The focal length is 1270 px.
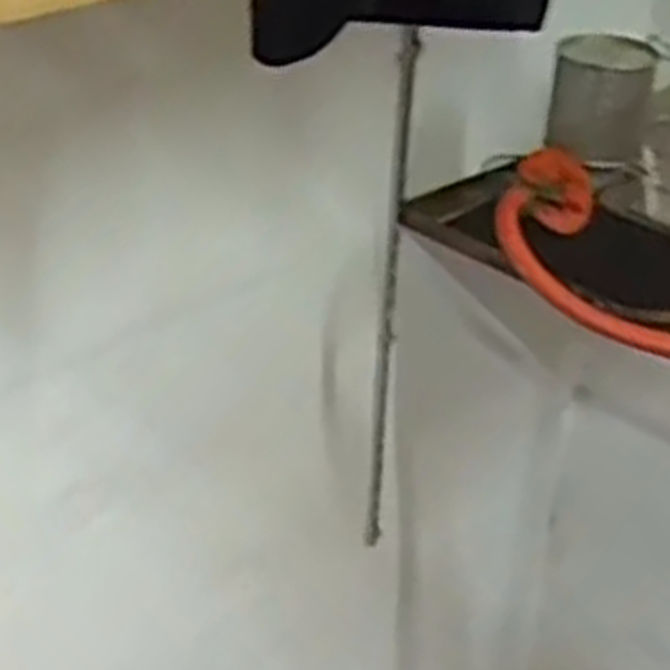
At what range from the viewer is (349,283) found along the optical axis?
1.185 metres

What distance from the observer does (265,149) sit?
1.052m

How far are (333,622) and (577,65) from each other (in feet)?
2.318

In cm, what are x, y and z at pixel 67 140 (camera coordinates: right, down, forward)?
(-19.1, -13.8, 88.6)

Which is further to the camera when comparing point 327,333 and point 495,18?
point 327,333

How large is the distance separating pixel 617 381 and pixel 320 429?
479 millimetres

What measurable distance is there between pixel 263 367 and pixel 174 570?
0.700 feet

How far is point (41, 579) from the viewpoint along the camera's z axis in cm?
104.6

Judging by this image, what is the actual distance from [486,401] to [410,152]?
16.40 inches

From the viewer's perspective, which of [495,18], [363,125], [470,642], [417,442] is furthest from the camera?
[470,642]

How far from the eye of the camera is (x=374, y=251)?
3.875ft

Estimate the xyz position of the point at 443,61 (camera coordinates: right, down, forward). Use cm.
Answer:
(9.5, -23.8, 109.6)

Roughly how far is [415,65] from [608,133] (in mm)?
185

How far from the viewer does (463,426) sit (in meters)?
1.514

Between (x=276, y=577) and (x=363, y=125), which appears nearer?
(x=363, y=125)

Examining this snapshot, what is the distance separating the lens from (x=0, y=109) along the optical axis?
820 millimetres

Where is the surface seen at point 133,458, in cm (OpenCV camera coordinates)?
(-17.3, 10.5, 108.4)

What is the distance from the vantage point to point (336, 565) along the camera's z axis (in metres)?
1.397

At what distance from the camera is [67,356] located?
97.5 cm

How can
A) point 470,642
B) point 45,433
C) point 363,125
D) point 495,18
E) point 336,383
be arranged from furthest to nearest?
point 470,642
point 336,383
point 363,125
point 45,433
point 495,18

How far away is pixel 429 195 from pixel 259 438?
29.2 centimetres

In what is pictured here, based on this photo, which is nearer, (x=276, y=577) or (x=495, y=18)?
(x=495, y=18)

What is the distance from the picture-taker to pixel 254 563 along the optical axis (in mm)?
1299
